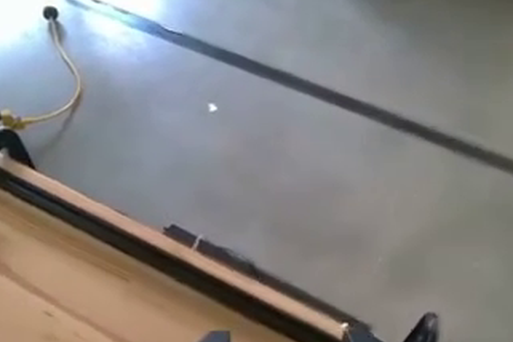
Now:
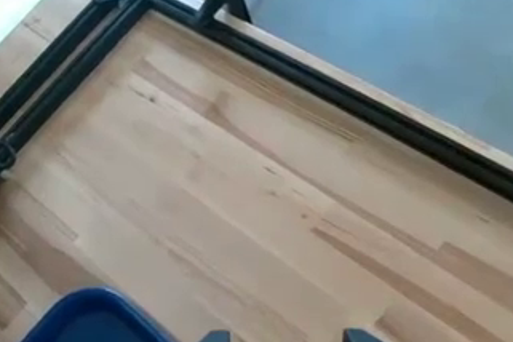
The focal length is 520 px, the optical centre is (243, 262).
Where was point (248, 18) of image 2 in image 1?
[29, 162]
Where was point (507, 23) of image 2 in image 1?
[283, 158]
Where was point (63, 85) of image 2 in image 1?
out of view
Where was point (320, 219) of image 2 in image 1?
out of view
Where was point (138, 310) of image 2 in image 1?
out of view
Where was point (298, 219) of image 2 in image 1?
out of view
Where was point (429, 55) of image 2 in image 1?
[221, 183]
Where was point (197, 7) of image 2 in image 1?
out of view
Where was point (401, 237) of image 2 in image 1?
out of view
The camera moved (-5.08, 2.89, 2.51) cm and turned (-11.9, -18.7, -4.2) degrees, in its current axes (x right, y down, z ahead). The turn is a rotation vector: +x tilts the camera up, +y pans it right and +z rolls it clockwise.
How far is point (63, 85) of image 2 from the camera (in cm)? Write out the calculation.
In image 1: out of view, so can't triangulate
Depth by eye ~ 71.3 cm
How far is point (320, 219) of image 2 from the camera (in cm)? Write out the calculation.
In image 1: out of view, so can't triangulate
Depth by eye ~ 56.3 cm
